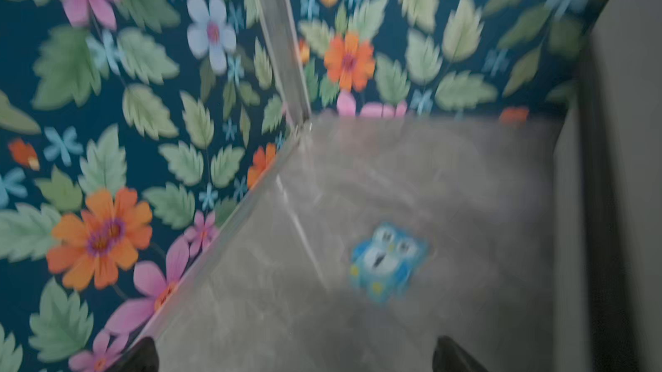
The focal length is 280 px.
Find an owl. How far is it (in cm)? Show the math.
Pixel: (387, 259)
Opposite edges: (365, 291), (403, 229)
Apparent size = √((403 − 365)² + (291 − 229)²) = 73 px
Real size ≈ 7.9 cm
Depth = focal length × real size ÷ apparent size = 280 × 7.9 ÷ 73 = 30.3 cm
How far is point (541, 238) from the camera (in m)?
0.26
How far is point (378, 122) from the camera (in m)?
0.48
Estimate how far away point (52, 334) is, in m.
0.27
